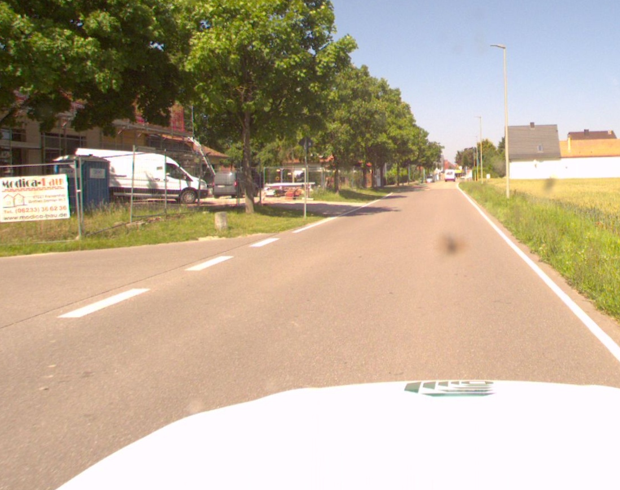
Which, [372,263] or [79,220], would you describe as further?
[79,220]

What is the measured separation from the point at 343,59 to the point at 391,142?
25.9 metres

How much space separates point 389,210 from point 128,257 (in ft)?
45.6

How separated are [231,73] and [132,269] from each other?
11.5 metres

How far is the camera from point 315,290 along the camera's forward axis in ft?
25.6

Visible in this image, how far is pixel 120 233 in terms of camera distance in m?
15.2

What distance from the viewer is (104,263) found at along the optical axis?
37.8 feet

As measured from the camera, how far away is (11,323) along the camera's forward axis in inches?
277

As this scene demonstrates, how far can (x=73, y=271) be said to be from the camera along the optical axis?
10.7m

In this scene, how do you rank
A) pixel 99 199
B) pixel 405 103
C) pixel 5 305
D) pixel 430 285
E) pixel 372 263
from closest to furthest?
1. pixel 430 285
2. pixel 5 305
3. pixel 372 263
4. pixel 99 199
5. pixel 405 103

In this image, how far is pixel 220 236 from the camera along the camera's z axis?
15.1 meters

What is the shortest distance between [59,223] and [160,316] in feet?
35.0

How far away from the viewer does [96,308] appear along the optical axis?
24.6ft

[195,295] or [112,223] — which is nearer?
[195,295]

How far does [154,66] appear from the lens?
1986 cm

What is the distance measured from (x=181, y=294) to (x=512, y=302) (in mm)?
4356

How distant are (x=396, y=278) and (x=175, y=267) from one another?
420 centimetres

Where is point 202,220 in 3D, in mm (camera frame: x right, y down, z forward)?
(-2914, -774, 17286)

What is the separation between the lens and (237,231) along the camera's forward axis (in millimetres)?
15869

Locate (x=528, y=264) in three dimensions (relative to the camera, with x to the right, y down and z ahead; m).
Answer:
(3.66, 0.37, 8.69)

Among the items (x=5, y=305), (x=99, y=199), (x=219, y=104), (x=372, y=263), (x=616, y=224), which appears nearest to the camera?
(x=5, y=305)

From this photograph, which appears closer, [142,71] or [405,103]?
[142,71]

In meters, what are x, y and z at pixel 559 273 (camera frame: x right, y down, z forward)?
(3.76, 0.47, 7.75)
